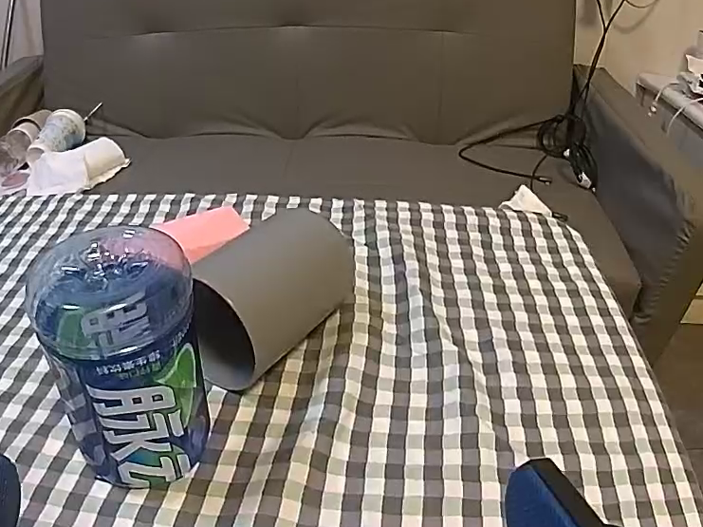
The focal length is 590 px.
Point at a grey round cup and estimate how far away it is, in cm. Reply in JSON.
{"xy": [275, 296], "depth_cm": 29.9}
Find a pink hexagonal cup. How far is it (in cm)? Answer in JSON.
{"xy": [204, 231], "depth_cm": 36.4}
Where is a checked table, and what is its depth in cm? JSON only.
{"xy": [407, 411], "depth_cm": 30.2}
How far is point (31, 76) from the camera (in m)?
1.210
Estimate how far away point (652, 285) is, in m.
0.743
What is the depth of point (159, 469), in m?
0.261
